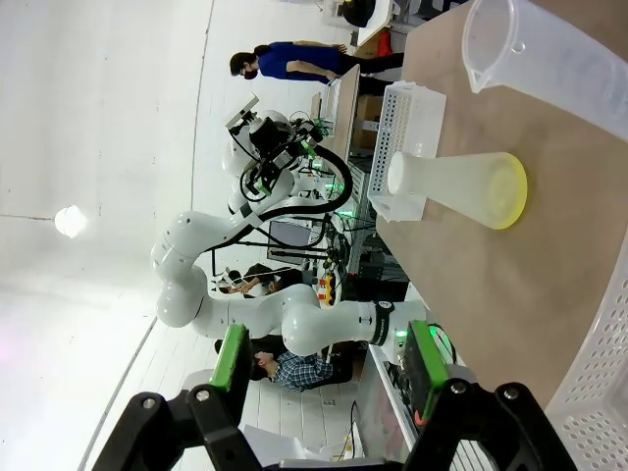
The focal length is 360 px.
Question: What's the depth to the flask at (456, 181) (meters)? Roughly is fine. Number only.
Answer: 0.4

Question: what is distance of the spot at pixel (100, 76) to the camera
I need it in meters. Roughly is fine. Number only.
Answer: 3.4

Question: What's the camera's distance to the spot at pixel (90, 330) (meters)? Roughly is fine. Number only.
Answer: 2.9

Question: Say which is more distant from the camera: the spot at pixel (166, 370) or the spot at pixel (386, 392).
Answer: spot at pixel (166, 370)

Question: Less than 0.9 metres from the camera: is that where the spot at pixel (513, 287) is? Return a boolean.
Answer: True

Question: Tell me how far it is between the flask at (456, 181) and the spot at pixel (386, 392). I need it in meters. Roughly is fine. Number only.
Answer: 0.8

